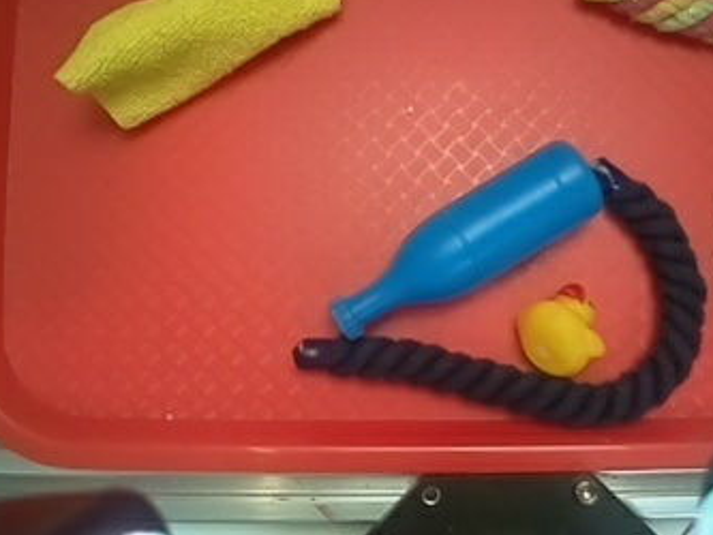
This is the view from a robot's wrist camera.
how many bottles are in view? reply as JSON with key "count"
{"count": 1}

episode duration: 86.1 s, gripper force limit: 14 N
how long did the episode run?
The episode ran for 86.1 s.

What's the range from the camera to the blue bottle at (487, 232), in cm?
Roughly 26.1 cm.

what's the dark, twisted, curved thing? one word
rope

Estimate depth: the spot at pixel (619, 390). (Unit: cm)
Roughly 26.2 cm.

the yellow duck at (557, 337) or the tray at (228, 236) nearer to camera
The yellow duck.

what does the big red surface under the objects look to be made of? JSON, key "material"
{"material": "plastic"}

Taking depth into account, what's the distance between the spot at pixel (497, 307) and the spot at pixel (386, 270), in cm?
Roughly 4.8 cm.

